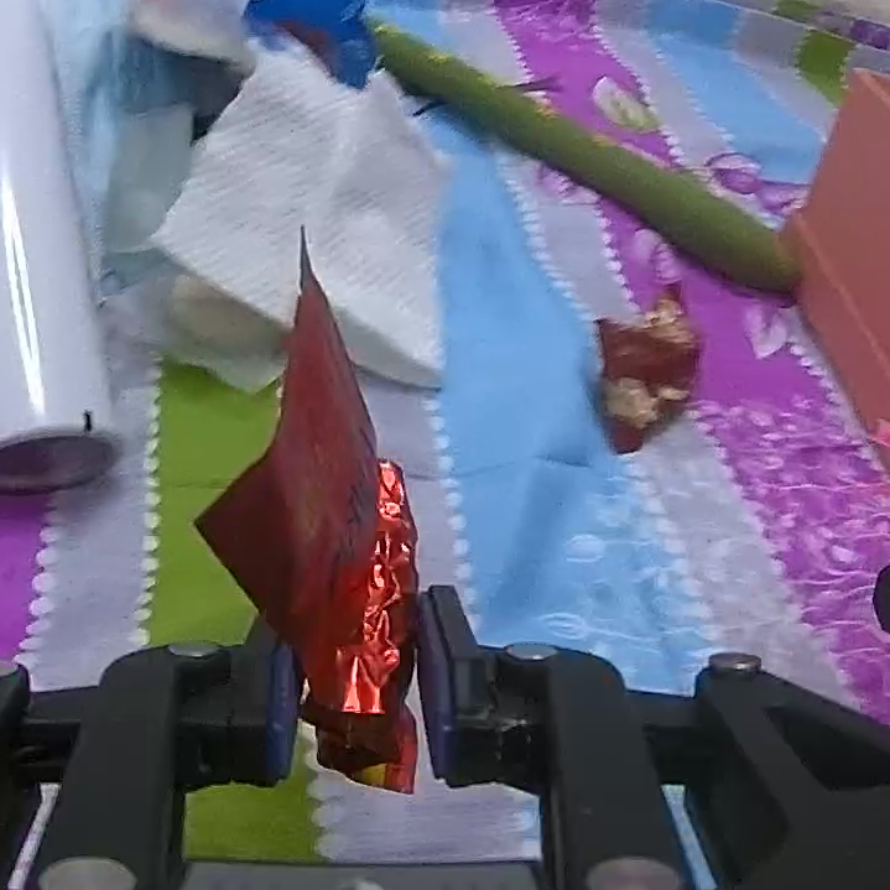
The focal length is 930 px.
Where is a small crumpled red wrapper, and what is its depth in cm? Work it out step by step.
Pixel: (643, 364)
Opposite edges: (625, 321), (669, 424)
Size in pixels = √((669 - 625)² + (424 - 321)²) = 112 px
Physical size ≈ 4.6 cm
Depth = focal length · physical size / size in pixels = 930 · 4.6 / 112 = 38.2 cm
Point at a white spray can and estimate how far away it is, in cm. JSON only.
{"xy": [6, 233], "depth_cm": 30.0}
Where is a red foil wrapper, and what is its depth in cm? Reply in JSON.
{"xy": [334, 518], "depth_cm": 13.3}
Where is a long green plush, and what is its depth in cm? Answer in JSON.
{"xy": [562, 136], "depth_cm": 49.3}
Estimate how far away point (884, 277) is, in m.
0.372
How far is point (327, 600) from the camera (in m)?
0.128
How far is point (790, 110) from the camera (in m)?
0.610
